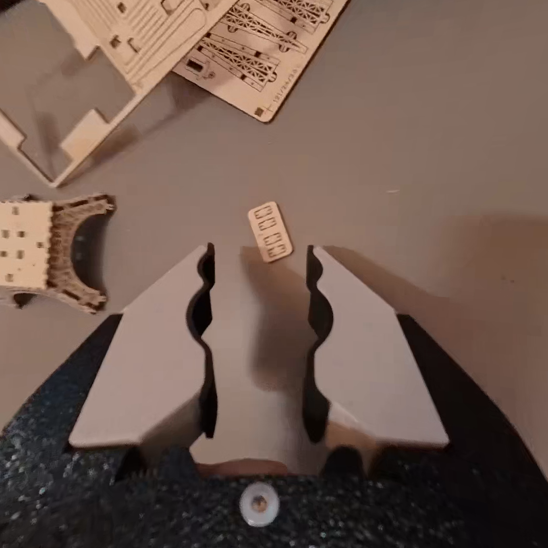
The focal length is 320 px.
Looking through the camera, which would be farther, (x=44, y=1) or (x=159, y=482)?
(x=44, y=1)

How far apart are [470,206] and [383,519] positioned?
0.147m

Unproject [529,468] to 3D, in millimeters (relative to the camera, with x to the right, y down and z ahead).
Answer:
(46, 35, 60)

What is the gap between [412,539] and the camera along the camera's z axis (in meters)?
0.046

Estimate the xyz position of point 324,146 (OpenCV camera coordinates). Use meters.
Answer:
(0.026, -0.066, 0.171)

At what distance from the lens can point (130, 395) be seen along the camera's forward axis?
69 mm

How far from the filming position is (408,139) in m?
0.163

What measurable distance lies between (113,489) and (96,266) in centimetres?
16.7

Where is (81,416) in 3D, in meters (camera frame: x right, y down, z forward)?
(-0.039, 0.029, 0.064)

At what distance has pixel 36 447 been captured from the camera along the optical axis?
59 millimetres

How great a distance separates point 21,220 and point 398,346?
192 millimetres

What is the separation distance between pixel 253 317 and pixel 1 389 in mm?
172

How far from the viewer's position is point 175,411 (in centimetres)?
6.6

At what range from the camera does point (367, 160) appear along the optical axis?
16.6 cm

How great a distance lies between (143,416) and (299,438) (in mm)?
117

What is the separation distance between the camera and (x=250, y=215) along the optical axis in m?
0.174

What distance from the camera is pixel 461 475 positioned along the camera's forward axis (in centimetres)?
5.8

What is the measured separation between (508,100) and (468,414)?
0.155 m

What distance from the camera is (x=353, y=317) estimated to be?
0.094 metres
